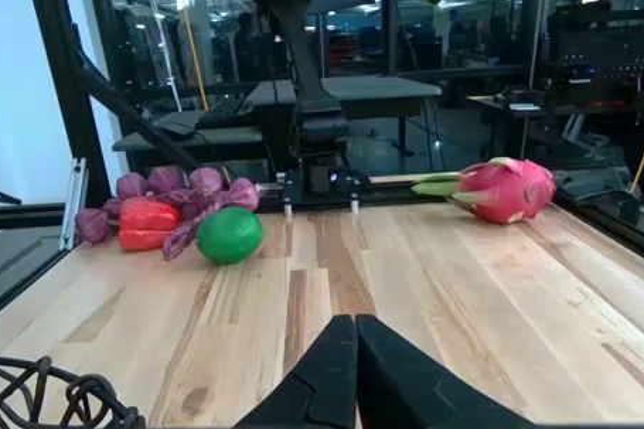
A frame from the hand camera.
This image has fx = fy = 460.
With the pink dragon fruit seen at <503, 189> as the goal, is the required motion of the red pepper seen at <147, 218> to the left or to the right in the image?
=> Right.
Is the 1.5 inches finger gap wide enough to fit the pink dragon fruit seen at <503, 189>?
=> No.
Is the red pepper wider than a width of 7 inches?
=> No.
